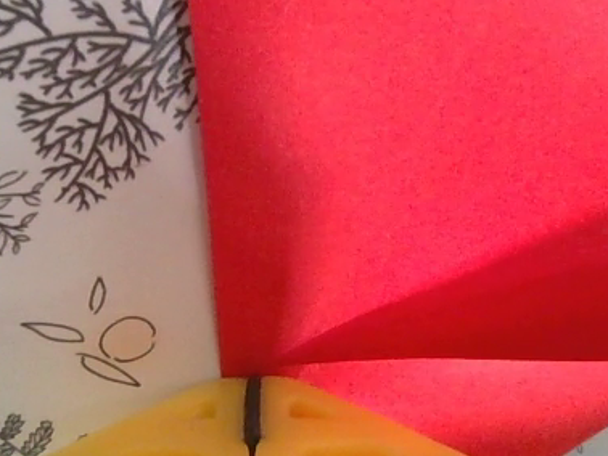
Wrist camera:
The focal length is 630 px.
### What is the depth value of point (478, 320)? Round it.
Roughly 11 centimeters.

### In this image, which is closer: point (16, 435) or point (472, 432)?
It's point (16, 435).

### Which is nearer to us in this shot, point (602, 310) or point (18, 278)?
Point (18, 278) is nearer the lens.

### What's the spatial distance between point (602, 310) and point (16, 435)? Round it.
My estimate is 10 centimeters.

### Does the gap between the lens and point (222, 244) exceed 6 centimeters? Yes or no?
Yes

### Please report the distance between the lens and point (129, 283). Round it.
Approximately 8 centimeters.

